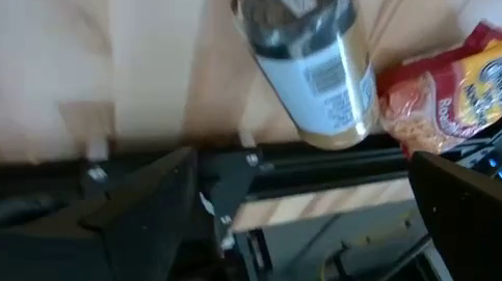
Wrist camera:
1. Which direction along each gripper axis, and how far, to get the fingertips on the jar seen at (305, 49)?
right by 3 mm, then up by 28 mm, then forward by 50 mm
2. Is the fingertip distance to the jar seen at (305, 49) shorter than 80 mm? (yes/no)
yes
